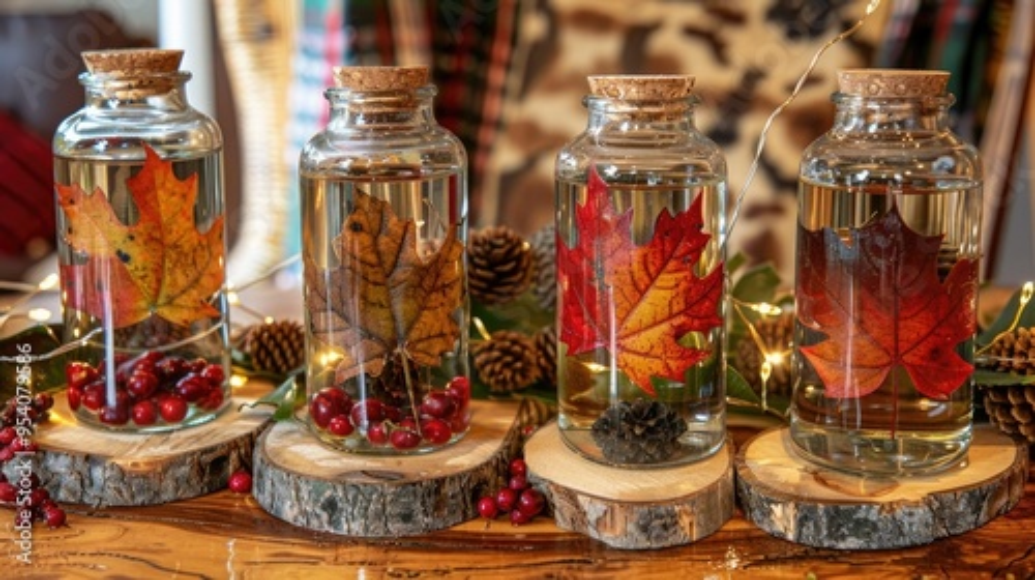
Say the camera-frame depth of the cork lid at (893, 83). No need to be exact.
In camera coordinates, the cork lid at (893, 83) has a depth of 85 centimetres.
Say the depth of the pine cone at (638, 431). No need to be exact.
In camera coordinates, the pine cone at (638, 431) has a depth of 87 centimetres.
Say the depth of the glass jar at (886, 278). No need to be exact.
In camera coordinates, the glass jar at (886, 278) has a depth of 85 centimetres.
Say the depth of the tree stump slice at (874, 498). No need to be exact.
In camera coordinates, the tree stump slice at (874, 498) has a depth of 84 centimetres.
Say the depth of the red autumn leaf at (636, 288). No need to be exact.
In camera coordinates, the red autumn leaf at (636, 288) has a depth of 86 centimetres.
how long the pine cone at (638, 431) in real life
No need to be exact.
Along its longest axis, the pine cone at (638, 431) measures 4 centimetres.
